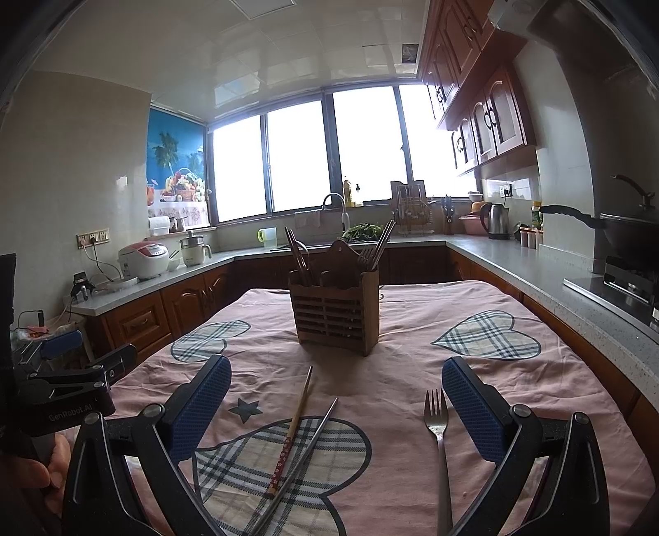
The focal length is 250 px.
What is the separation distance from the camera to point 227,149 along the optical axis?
2282 mm

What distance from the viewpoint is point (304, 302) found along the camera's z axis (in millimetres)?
446

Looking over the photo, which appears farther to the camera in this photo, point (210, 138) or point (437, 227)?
point (210, 138)

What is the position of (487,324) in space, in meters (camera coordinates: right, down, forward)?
(0.297, 0.081, 0.428)

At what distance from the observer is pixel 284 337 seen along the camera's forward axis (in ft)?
1.622

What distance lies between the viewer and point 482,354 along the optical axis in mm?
346

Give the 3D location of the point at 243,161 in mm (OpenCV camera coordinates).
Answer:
(-947, -1259, 2286)

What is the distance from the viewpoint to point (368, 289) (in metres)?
0.397

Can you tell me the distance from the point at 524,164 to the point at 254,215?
2317mm

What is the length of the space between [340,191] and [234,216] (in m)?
1.141

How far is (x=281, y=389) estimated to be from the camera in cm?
33.4

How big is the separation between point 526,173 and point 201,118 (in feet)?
9.853

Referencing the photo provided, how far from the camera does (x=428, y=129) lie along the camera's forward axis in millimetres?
1883

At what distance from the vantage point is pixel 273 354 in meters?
0.431

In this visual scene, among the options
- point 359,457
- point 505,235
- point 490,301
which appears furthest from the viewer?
point 505,235

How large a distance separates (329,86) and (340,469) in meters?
2.657

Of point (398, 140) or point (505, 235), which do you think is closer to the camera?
point (505, 235)

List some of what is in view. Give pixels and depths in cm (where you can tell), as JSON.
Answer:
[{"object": "metal chopstick", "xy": [300, 461], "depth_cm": 21.0}, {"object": "wok", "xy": [626, 235]}, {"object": "wooden slatted utensil holder", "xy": [335, 316], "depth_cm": 42.1}, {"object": "metal fork", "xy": [439, 437], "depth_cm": 21.3}, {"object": "wooden chopstick", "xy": [291, 433], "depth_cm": 24.8}]
